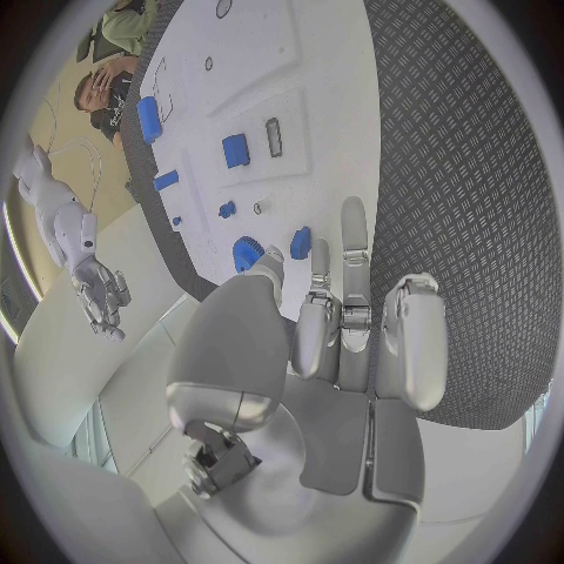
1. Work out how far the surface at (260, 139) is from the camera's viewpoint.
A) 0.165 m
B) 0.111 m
B) 0.111 m
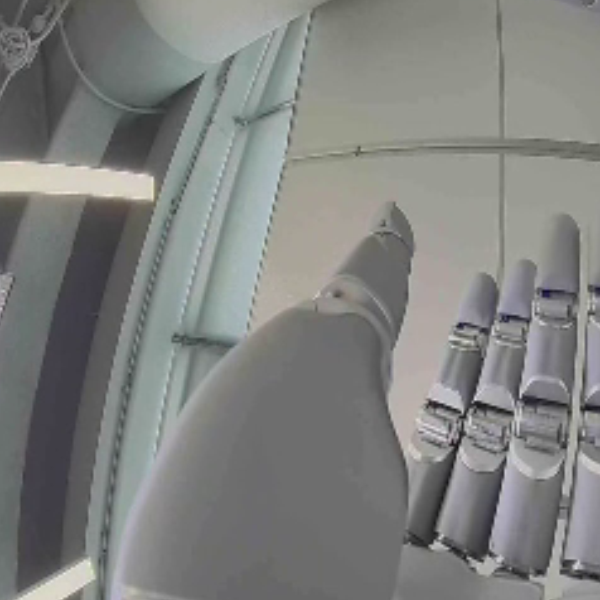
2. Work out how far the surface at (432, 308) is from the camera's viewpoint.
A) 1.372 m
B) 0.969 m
B) 0.969 m
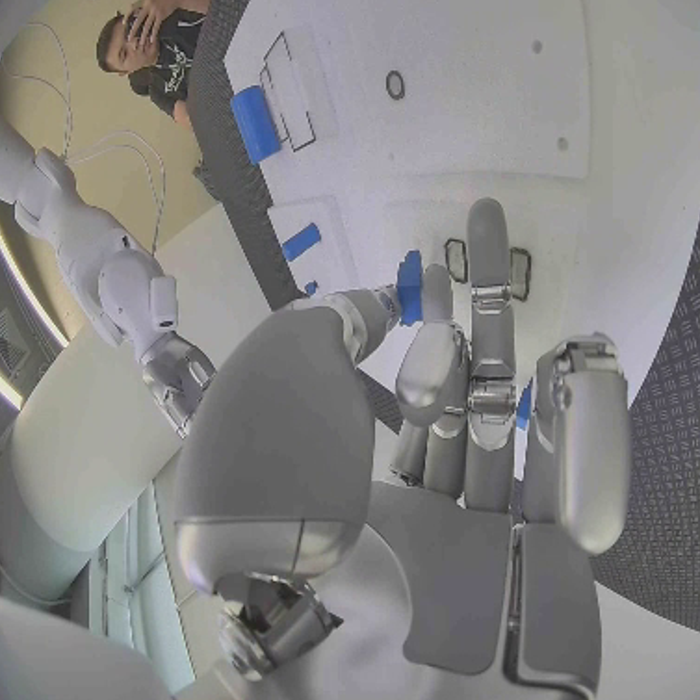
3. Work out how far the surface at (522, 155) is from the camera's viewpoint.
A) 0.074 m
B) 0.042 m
A) 0.074 m
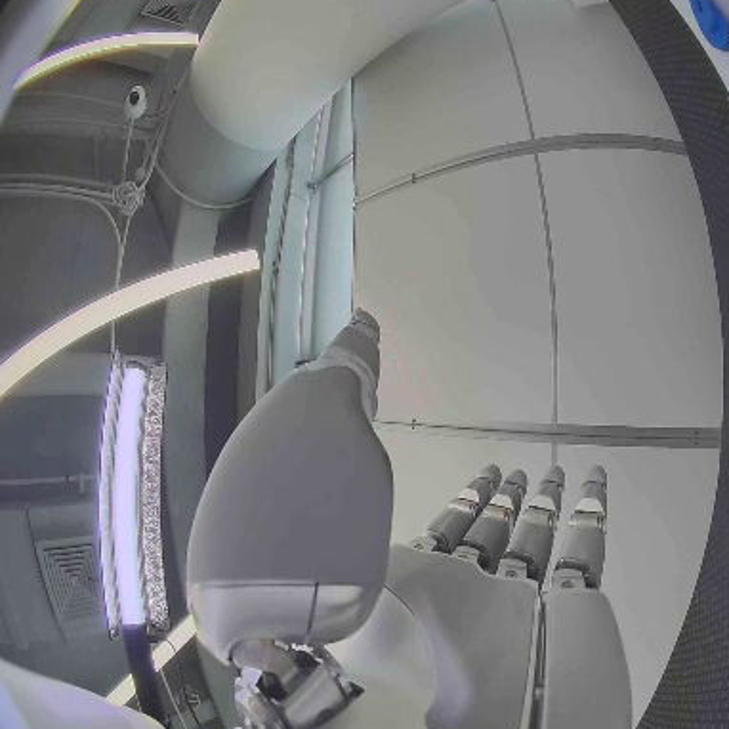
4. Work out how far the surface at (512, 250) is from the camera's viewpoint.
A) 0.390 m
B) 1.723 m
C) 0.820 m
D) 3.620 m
C) 0.820 m
